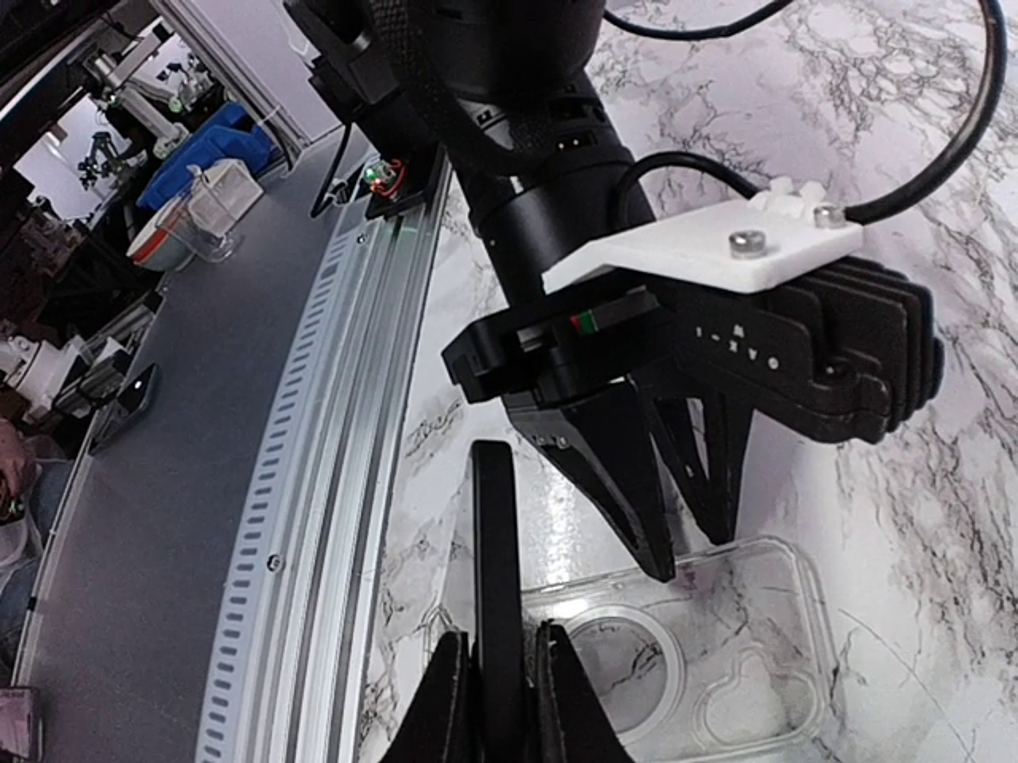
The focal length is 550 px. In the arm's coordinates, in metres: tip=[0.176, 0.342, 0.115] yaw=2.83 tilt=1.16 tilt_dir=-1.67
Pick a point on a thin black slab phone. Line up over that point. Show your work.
Thin black slab phone: at (493, 525)
Where the gripper would land: (634, 689)
Error right in the image ≈ 0.004 m
Error up in the image ≈ 0.022 m
Image right, in the arm's axes = (cos(yaw), sin(yaw)) = (cos(2.83), sin(2.83)) = (-0.952, 0.307)
Image up, in the arm's axes = (-sin(yaw), cos(yaw)) = (-0.307, -0.952)
Move = error right · image right + error up · image up = 0.004 · (-0.952, 0.307) + 0.022 · (-0.307, -0.952) = (-0.011, -0.020) m
Target = tip + move = (0.176, 0.342) + (-0.011, -0.020) = (0.165, 0.322) m
Distance to move = √((-0.011)² + (-0.020)²) = 0.023 m
Lined up before moving (within 0.02 m)? 0.023 ≥ 0.02, so no
